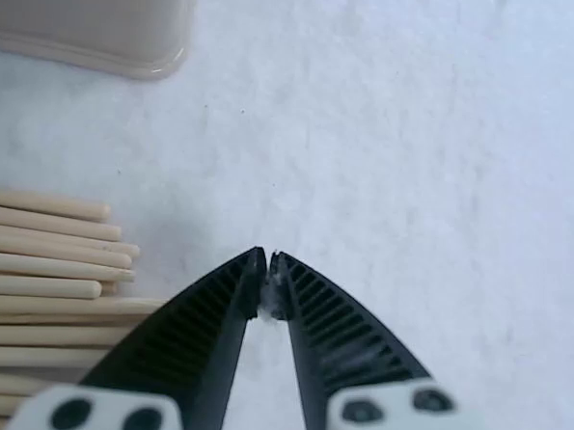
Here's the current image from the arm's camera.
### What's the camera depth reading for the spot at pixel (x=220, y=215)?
182 mm or so.

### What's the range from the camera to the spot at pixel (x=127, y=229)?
About 169 mm.

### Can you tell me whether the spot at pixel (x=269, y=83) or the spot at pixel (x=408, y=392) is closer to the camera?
The spot at pixel (x=408, y=392), by the look of it.

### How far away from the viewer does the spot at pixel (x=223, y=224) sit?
Close to 181 mm.

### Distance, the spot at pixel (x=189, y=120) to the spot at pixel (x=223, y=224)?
About 48 mm, straight-line.

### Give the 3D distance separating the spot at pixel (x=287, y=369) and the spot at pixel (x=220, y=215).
The distance is about 68 mm.

